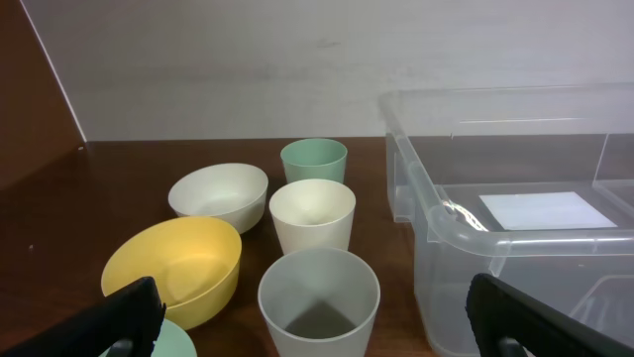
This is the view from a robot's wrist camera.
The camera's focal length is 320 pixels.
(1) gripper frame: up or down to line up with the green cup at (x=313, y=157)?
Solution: down
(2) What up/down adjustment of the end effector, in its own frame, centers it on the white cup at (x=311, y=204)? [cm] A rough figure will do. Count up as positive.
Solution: -10
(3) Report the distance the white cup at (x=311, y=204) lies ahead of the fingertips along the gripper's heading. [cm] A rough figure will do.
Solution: 21
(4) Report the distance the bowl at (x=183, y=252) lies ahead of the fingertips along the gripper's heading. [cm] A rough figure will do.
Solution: 20
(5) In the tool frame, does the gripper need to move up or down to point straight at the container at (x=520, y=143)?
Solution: down
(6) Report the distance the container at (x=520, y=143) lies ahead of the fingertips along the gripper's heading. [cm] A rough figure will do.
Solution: 32
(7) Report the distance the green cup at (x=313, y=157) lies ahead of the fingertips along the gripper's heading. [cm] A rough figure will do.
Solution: 31
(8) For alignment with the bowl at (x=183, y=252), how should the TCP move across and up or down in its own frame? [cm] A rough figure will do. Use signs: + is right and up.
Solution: [-14, -15]
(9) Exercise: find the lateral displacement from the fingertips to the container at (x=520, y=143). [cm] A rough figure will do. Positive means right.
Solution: 26
